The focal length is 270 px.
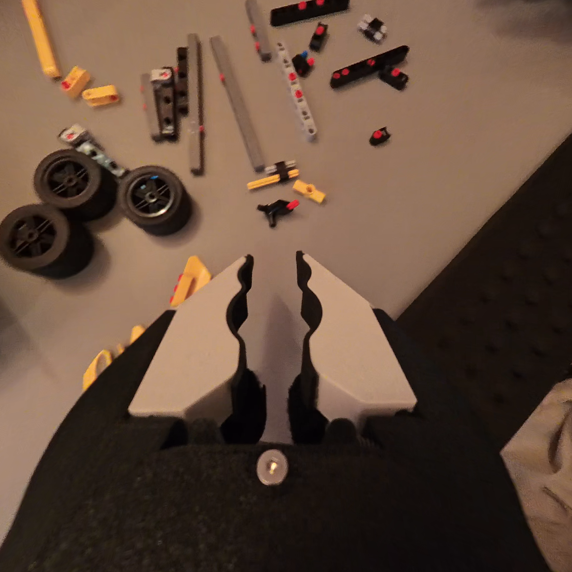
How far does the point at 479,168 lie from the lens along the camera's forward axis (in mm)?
220

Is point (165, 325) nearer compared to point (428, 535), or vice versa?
point (428, 535)

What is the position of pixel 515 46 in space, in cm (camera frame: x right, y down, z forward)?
(20.1, -21.2, 23.9)

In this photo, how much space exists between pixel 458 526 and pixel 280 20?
1.037 feet

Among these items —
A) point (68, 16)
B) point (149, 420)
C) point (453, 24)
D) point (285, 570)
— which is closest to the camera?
point (285, 570)

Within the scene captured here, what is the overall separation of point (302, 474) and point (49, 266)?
0.186 metres

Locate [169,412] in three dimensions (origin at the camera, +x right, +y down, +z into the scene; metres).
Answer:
(-0.028, 0.029, 0.062)

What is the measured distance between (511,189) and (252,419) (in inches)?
10.44

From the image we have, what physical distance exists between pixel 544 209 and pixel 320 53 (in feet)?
0.698

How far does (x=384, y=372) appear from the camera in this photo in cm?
7.4

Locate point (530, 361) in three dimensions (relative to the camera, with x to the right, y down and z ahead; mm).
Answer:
(158, 48, 180)

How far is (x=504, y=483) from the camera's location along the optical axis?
0.054 m

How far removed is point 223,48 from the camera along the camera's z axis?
216mm

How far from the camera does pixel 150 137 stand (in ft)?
0.658

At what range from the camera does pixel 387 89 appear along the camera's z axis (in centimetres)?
22.3

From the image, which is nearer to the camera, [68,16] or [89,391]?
[89,391]

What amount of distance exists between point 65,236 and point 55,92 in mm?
135

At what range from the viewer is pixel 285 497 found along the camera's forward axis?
47mm

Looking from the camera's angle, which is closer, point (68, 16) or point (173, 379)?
point (173, 379)

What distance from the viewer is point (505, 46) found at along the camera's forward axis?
0.238 m

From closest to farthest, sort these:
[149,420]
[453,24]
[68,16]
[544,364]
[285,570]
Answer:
[285,570], [149,420], [544,364], [68,16], [453,24]

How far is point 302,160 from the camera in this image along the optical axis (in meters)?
0.209

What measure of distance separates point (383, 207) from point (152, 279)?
0.593 ft
